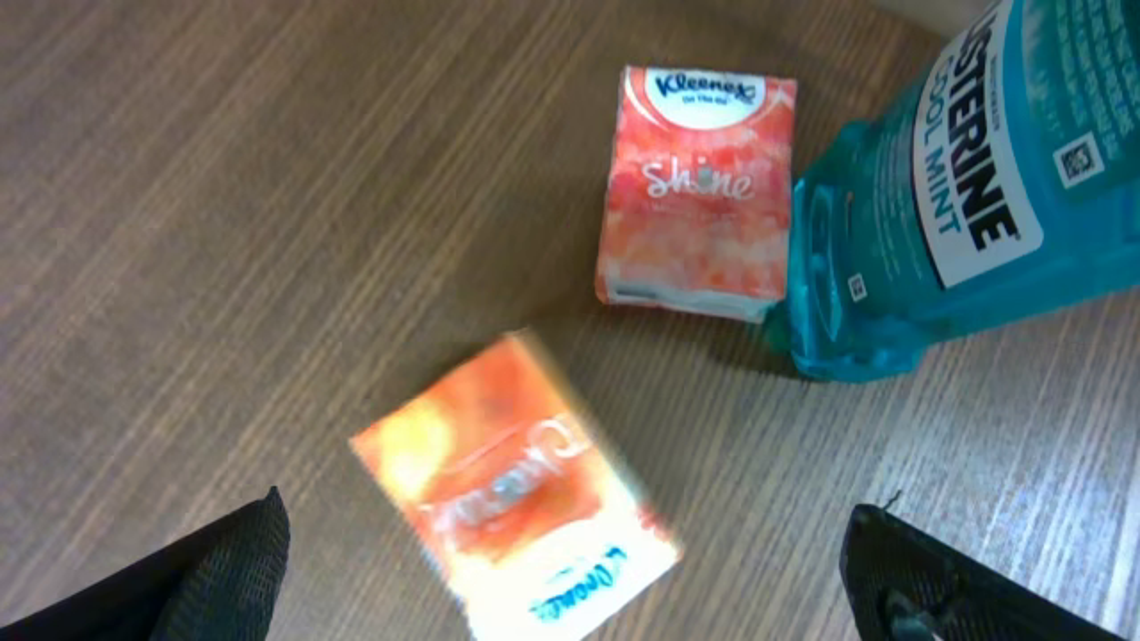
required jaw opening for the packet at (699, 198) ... 5.1cm
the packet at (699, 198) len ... 7.2cm
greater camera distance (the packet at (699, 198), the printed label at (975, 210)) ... The packet
